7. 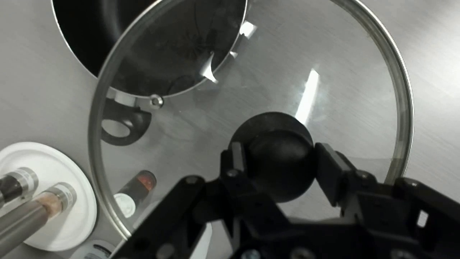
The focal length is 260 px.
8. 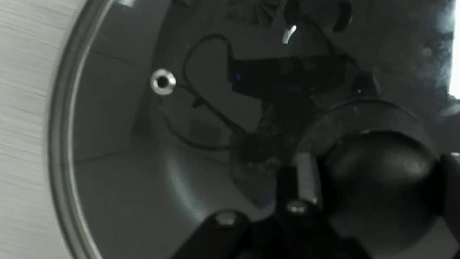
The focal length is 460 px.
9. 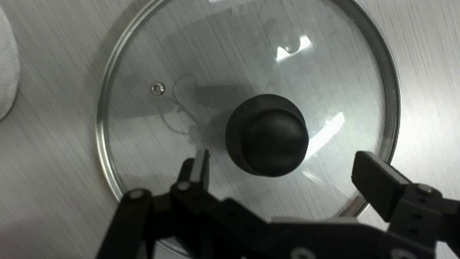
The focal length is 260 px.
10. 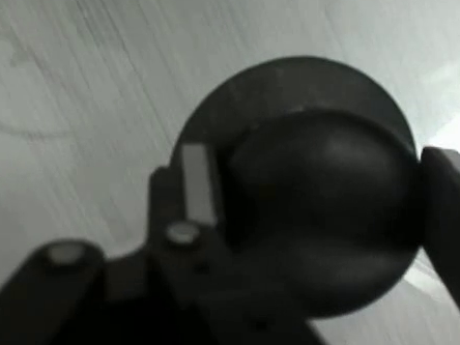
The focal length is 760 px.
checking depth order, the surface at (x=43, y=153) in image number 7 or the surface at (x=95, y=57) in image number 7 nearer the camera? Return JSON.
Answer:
{"value": "surface at (x=95, y=57) in image number 7"}
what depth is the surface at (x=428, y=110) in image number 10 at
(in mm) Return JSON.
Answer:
{"value_mm": 329}
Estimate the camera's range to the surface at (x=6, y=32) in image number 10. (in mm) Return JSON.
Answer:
{"value_mm": 296}
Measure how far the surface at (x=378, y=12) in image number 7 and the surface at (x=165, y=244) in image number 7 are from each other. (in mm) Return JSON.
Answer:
{"value_mm": 427}
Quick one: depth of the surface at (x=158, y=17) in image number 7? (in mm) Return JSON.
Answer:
{"value_mm": 183}
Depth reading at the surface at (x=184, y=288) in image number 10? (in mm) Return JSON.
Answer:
{"value_mm": 113}
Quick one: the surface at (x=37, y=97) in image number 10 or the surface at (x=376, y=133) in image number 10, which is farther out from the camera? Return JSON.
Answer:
{"value": "surface at (x=37, y=97) in image number 10"}
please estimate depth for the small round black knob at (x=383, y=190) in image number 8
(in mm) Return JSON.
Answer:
{"value_mm": 150}
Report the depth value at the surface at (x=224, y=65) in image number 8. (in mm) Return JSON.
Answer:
{"value_mm": 204}
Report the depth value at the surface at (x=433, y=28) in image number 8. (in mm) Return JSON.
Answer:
{"value_mm": 196}
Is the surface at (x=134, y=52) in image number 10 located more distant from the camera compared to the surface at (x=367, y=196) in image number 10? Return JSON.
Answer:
{"value": true}
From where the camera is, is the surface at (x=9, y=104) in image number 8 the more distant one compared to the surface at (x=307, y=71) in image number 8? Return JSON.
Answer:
{"value": true}
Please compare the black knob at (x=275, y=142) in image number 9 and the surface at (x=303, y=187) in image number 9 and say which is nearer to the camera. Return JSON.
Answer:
{"value": "black knob at (x=275, y=142) in image number 9"}
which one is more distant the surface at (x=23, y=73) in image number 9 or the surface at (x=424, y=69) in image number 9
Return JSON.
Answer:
{"value": "surface at (x=424, y=69) in image number 9"}
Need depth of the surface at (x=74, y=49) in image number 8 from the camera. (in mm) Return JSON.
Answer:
{"value_mm": 208}
